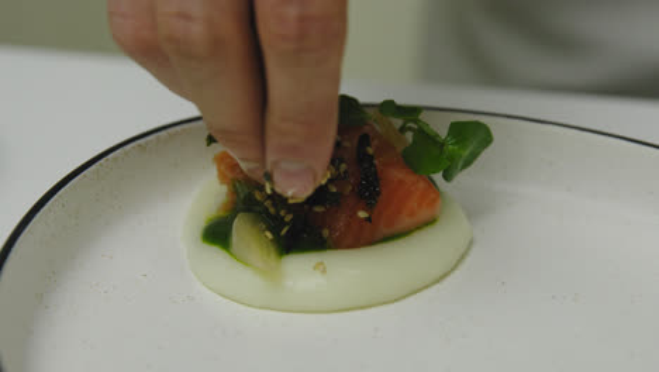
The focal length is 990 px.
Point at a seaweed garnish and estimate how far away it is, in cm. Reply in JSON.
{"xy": [366, 172], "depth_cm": 34.4}
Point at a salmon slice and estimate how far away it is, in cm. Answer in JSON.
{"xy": [349, 213], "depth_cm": 34.4}
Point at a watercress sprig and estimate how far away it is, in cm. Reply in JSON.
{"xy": [425, 137], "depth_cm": 34.8}
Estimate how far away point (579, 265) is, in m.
0.350
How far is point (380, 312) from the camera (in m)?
0.333
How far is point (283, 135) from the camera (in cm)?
27.3
